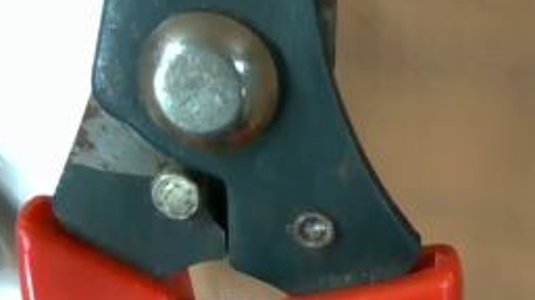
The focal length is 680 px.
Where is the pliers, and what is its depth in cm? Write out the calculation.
Pixel: (219, 171)
Edge pixels: (20, 260), (379, 184)
Span in pixels = √((379 - 20)² + (260 - 184)²) = 367 px
Physical span ≈ 4.3 cm
Depth = focal length × physical span / span in pixels = 680 × 4.3 / 367 = 8.0 cm
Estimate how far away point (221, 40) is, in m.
0.066
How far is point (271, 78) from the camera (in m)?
0.068
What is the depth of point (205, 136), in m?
0.070
